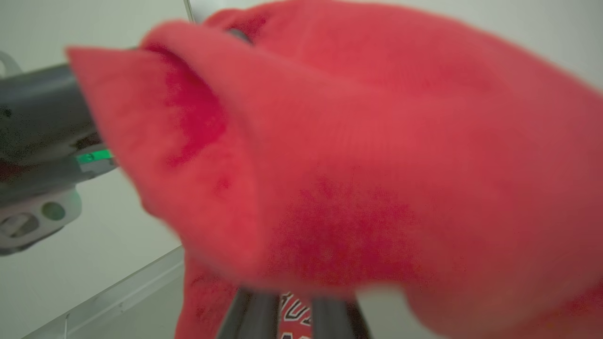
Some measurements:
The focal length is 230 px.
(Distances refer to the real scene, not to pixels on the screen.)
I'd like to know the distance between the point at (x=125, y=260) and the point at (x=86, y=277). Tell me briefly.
Just about 90 millimeters.
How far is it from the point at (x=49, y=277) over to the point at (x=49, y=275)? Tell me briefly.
6 millimeters or so.
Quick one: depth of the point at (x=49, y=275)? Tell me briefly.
Estimated at 519 millimeters.
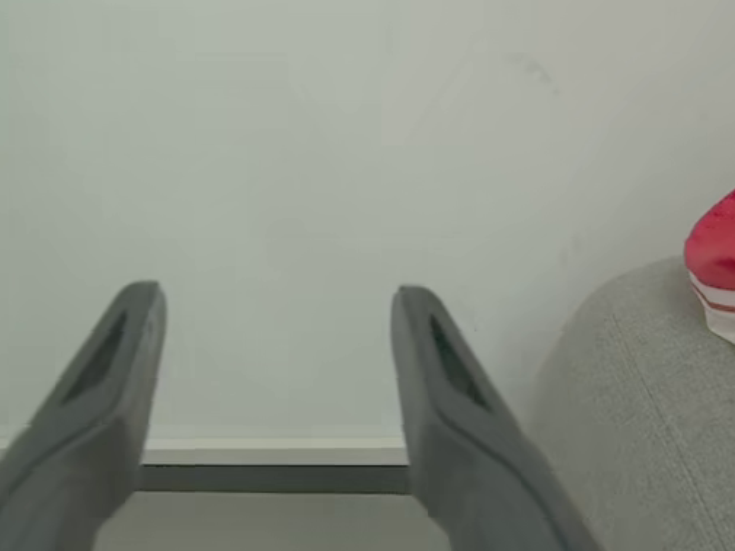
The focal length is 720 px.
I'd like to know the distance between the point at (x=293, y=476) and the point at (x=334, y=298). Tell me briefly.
Just about 221 millimeters.
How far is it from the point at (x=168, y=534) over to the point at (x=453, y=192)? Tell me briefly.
454 millimeters or so.
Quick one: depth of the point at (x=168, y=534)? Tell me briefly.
Estimated at 723 millimeters.
